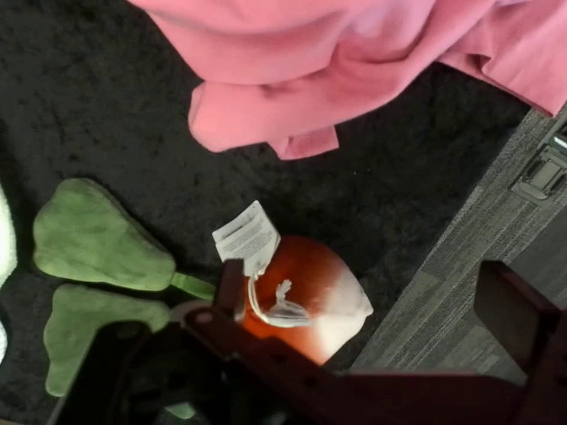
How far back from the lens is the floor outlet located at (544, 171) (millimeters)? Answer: 1278mm
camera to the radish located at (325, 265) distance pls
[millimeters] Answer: 223mm
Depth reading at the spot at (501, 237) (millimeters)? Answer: 1391mm
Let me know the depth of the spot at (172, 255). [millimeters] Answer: 258mm
